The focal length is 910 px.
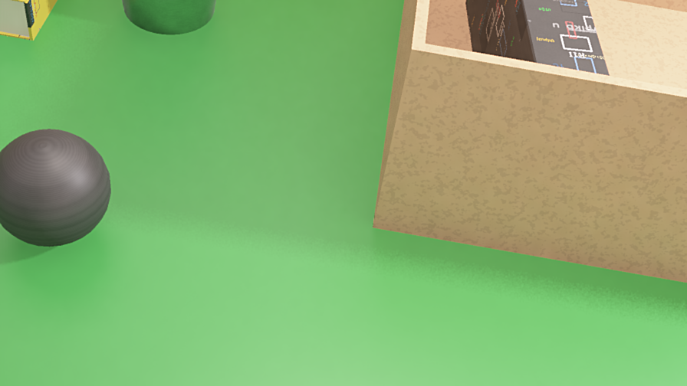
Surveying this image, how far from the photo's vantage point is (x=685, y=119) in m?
0.41

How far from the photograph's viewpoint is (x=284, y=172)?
504 millimetres

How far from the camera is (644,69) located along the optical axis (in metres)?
0.60

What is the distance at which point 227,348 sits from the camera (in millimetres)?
423

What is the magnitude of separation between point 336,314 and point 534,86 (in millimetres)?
144

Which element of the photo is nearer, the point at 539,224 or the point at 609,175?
the point at 609,175

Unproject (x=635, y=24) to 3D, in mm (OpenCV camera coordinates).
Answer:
(205, -119, 639)

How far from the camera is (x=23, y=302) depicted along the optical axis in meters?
0.43

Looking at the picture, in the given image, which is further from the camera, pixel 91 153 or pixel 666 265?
pixel 666 265

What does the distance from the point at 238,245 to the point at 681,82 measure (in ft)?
1.06

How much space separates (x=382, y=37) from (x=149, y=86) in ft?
0.52

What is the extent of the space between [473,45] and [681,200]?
196 millimetres

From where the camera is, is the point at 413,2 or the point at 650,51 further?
the point at 650,51

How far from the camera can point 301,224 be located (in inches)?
18.89

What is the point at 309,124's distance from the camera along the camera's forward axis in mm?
533

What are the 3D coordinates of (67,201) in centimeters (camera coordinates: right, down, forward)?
(-12.6, 0.4, 41.6)

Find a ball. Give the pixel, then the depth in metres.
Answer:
[52,188], 0.412 metres

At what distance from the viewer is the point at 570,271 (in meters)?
0.48
